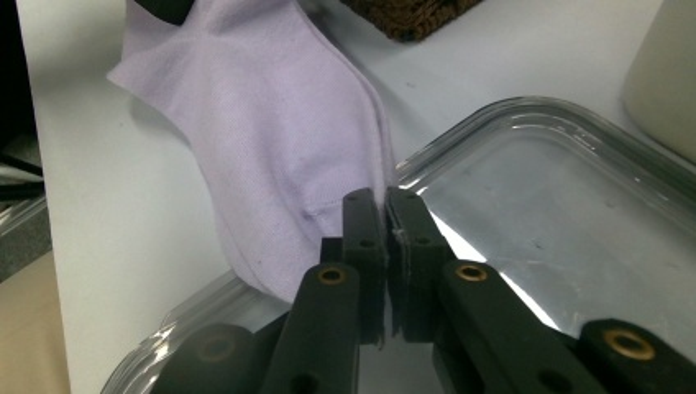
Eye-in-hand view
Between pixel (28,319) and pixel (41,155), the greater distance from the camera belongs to pixel (28,319).
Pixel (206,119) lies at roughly 157 millimetres from the camera.
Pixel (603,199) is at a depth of 116 millimetres.
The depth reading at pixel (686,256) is 103 millimetres.
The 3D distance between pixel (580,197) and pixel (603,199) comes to 7 millimetres.
